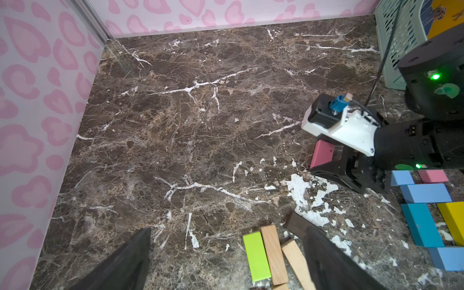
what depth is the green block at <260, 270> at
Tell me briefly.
Its depth is about 25.0 cm.
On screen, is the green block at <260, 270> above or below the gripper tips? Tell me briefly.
In the 2D image, the green block at <260, 270> is below the gripper tips.
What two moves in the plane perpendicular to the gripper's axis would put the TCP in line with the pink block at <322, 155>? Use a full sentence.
Move the gripper 17.6 cm to the right and 6.3 cm down.
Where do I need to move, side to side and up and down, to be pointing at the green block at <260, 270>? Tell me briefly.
Jog 5.1 cm to the right and 18.8 cm down.
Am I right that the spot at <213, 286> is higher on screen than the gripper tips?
No.
